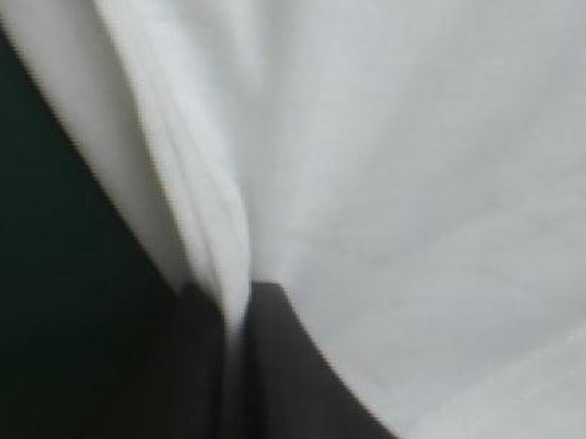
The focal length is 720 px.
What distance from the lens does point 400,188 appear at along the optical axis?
12.7 cm

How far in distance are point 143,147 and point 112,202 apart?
0.034ft

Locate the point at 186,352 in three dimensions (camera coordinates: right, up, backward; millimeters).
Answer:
(-14, -17, -94)

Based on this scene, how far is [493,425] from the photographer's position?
5.70 inches

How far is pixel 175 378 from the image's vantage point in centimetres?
8.8

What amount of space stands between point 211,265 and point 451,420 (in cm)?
5.8

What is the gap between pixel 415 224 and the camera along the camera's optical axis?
130mm

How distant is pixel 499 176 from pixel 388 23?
35mm

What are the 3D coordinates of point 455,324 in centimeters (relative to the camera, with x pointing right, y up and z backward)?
(2.9, -1.9, -13.8)

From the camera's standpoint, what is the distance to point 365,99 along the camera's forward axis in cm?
12.2

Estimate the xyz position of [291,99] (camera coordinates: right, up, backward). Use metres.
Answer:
(0.000, 0.020, -0.118)

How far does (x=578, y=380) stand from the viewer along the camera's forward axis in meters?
0.148

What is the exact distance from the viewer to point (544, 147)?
137mm

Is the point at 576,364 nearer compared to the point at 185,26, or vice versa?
the point at 185,26

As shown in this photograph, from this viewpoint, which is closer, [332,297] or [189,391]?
[189,391]

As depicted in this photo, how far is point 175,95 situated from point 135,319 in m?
0.038

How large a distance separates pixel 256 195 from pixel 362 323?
3.1 centimetres

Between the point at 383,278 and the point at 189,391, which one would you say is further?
the point at 383,278

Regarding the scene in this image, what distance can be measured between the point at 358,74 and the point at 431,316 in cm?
4.6

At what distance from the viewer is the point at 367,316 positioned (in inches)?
5.19

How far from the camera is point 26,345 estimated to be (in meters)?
0.115
